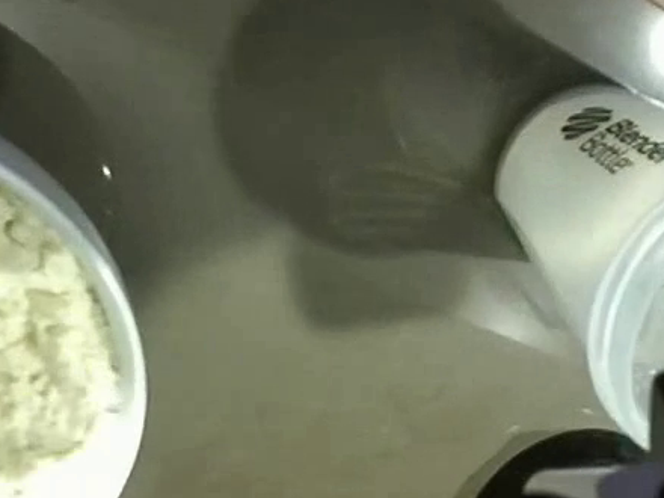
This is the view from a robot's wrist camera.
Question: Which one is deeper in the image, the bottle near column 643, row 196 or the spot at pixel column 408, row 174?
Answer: the spot at pixel column 408, row 174

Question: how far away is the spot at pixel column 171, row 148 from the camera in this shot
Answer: 37.0 cm

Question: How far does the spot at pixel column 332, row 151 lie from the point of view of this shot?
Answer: 38.0 cm

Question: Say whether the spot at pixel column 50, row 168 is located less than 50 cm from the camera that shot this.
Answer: yes

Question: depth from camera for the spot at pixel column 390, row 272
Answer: 39.8 cm

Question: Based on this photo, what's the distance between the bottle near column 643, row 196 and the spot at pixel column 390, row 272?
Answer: 12.1 cm

